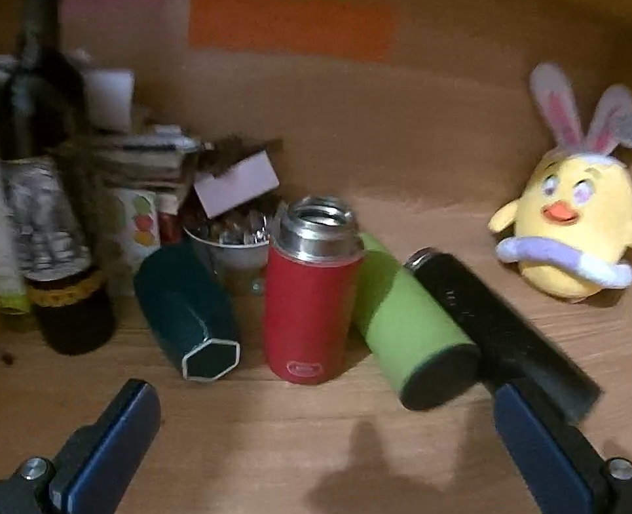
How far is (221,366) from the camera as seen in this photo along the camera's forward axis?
0.884 ft

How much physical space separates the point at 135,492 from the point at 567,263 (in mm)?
422

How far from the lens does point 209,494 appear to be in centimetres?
20.0

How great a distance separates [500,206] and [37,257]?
521 millimetres

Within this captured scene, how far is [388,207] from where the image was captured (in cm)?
47.6

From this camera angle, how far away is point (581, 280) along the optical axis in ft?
1.18

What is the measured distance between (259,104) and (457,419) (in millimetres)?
344

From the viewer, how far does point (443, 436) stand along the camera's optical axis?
0.836ft

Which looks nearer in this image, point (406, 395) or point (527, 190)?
point (406, 395)

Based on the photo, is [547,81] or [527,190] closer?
[547,81]

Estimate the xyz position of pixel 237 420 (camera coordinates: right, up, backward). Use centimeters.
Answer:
(-5.4, -11.0, -25.2)

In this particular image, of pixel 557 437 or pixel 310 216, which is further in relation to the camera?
pixel 310 216

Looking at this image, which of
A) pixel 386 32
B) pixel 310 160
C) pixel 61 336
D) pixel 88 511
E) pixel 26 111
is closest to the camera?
pixel 88 511

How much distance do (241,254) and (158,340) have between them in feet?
0.38

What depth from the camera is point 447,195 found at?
1.580 feet

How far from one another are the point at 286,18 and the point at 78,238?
27.9 centimetres

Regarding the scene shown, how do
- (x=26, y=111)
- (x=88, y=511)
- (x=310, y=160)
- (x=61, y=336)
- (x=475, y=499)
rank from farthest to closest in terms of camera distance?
(x=310, y=160), (x=61, y=336), (x=475, y=499), (x=26, y=111), (x=88, y=511)

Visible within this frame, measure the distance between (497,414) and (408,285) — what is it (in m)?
0.20

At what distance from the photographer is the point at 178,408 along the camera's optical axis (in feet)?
0.83

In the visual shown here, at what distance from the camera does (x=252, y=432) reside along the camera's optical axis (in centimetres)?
24.5

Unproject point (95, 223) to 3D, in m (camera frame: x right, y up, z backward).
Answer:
(-0.160, 0.025, -0.260)

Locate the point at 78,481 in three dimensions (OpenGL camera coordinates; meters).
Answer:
(-0.049, -0.045, -0.062)

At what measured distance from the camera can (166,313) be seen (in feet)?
0.86
